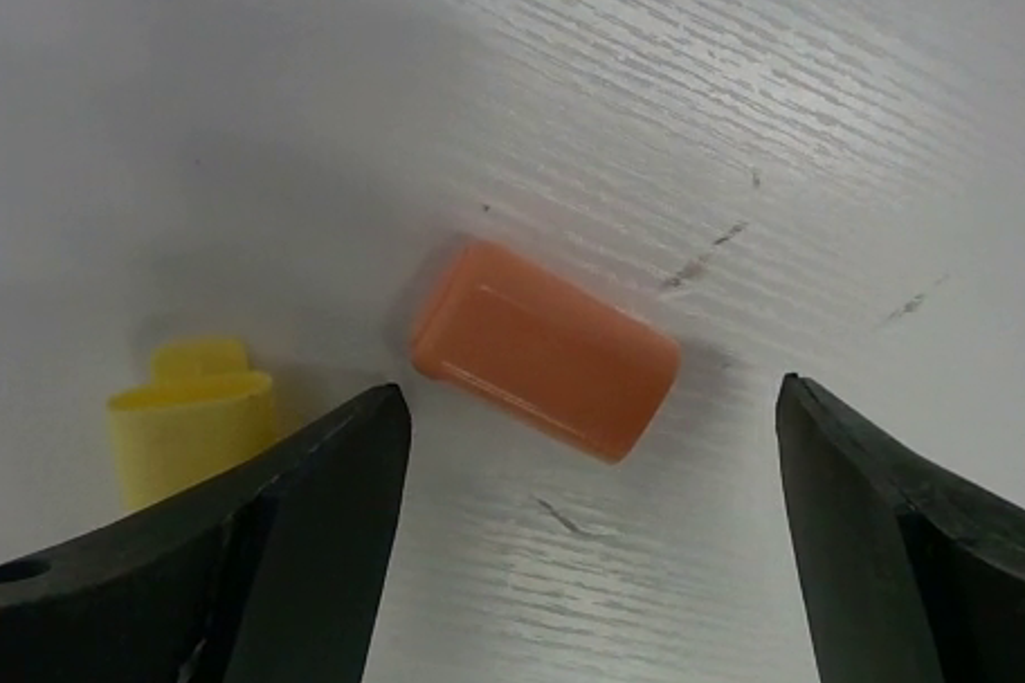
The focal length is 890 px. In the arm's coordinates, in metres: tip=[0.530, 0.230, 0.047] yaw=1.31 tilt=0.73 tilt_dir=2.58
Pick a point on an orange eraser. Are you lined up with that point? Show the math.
Orange eraser: pixel (545, 351)
Spot straight below the gripper: (591, 397)
Error right in the image ≈ -0.009 m
Error up in the image ≈ 0.009 m
Image right, in the arm's axes = (cos(yaw), sin(yaw)) = (cos(1.31), sin(1.31)) = (0.258, 0.966)
Image up, in the arm's axes = (-sin(yaw), cos(yaw)) = (-0.966, 0.258)
Move = error right × image right + error up × image up = -0.009 × (0.258, 0.966) + 0.009 × (-0.966, 0.258) = (-0.011, -0.006) m
Target = tip + move = (0.530, 0.230) + (-0.011, -0.006) = (0.519, 0.224) m
Length of the move = √((-0.011)² + (-0.006)²) = 0.013 m
Lined up (within 0.02 m)? 0.013 < 0.02, so yes
